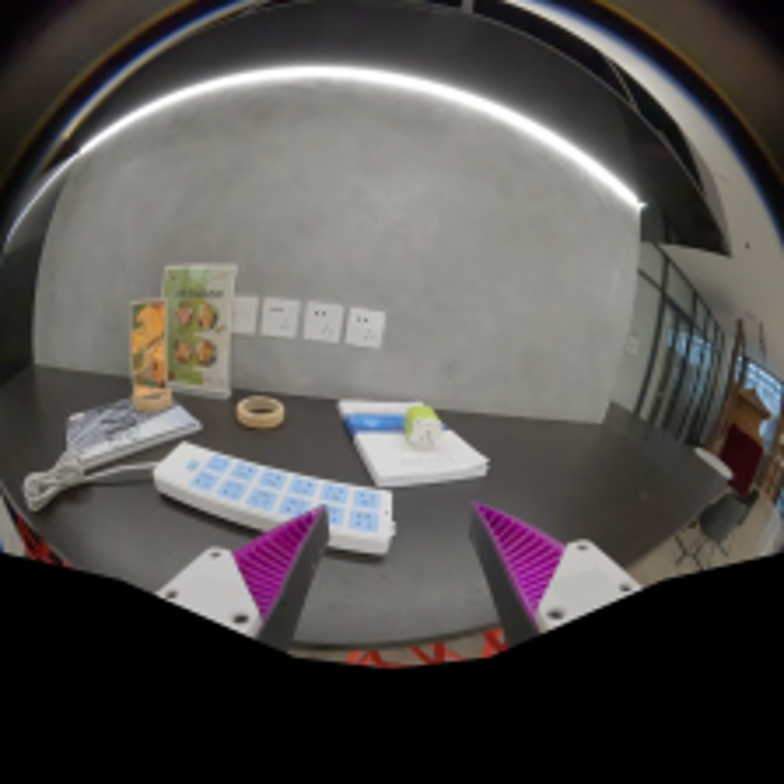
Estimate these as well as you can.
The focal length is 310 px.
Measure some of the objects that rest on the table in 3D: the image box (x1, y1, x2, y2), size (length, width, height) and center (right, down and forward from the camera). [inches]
1. white power strip: [154, 441, 396, 553]; [12.7, 3.5, 1.6]; [-6.3, 5.5, 13.8] in

